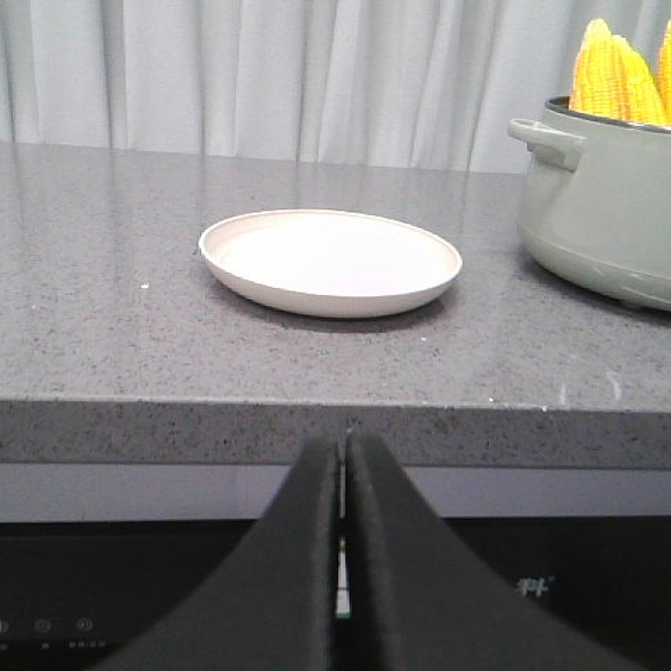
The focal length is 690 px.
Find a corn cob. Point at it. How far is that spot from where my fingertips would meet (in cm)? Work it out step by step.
Where the fingertips would meet: pixel (338, 478), depth: about 12.0 cm
Corn cob: pixel (597, 87), depth: about 57.0 cm
Ahead = object depth - fingertip depth = 57.0 - 12.0 = 45.0 cm
Right of the fingertips: about 21.4 cm
Down from the fingertips: about -21.0 cm
Total distance = sqrt(ahead^2 + right^2 + down^2) = sqrt(45.0^2 + 21.4^2 + (-21.0)^2) = 54.1 cm
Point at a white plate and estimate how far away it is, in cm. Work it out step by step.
Pixel: (308, 262)
Opposite edges: (207, 263), (462, 263)
Size in the image = 462 - 207 = 255 px
True size: about 18.8 cm
Depth = focal length * true size / size in the image = 690 * 18.8 / 255 = 50.9 cm
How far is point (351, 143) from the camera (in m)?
0.953
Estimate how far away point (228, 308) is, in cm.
47.0
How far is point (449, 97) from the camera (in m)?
0.935
